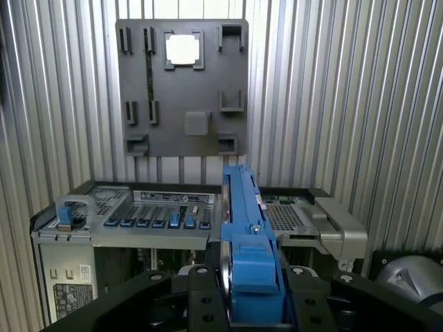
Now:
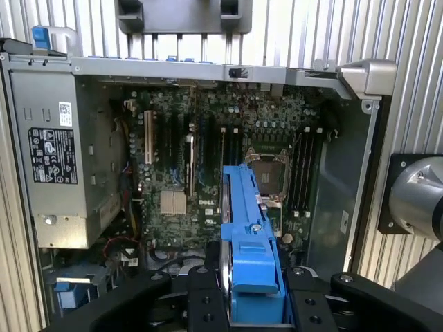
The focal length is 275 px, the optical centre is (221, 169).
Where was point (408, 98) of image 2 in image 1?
[388, 206]
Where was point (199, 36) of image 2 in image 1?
[199, 157]
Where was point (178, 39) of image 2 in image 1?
[180, 159]
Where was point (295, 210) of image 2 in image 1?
hidden
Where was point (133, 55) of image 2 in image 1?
[140, 175]
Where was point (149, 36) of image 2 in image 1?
[154, 157]
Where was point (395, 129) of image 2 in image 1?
[377, 231]
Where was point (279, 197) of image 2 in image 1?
hidden
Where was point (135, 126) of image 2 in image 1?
hidden
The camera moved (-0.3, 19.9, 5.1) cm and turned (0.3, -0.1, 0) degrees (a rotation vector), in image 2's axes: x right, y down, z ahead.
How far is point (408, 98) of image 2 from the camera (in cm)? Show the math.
In image 1: (388, 206)
Lens distortion: small
Without the rotation = (388, 206) rotated by (-0.3, 0.1, 0) degrees = (389, 208)
Parallax in y = 208 - 98 = 110 px
Pixels from centre = 208 - 169 = 39 px
Depth = (focal length * move down - pixels from centre * move ahead) / parallax = (275 * 19.9 - 39 * 5.1) / 110 = (5472.5 - 198.9) / 110 = 5273.6 / 110 = 47.9 cm
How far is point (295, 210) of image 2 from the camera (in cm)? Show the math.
In image 1: hidden, so can't triangulate
Depth by eye: about 50.1 cm
